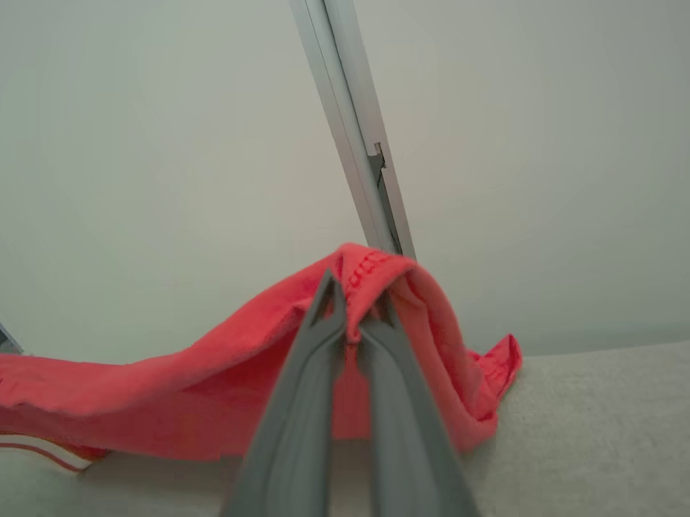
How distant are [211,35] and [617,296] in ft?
2.09

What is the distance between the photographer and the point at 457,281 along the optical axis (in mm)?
517

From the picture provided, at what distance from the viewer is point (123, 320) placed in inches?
29.31

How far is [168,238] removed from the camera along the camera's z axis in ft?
1.99

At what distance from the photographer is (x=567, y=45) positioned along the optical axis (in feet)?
1.14

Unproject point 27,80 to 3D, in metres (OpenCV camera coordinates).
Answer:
(-0.486, -0.274, 0.524)

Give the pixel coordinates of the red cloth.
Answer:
[185,403]

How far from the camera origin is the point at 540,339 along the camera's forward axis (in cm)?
53.0

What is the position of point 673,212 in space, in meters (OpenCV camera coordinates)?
(0.397, -0.056, 0.397)

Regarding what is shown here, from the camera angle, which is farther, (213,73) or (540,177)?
(213,73)

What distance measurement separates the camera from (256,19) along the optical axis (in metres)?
0.41

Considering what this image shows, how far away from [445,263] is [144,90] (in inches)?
19.36

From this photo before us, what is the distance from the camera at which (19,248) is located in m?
0.72

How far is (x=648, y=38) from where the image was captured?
327 millimetres

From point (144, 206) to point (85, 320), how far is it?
0.38 metres

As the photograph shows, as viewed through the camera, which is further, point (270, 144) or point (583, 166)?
point (270, 144)

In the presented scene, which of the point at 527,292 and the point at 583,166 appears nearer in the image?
the point at 583,166
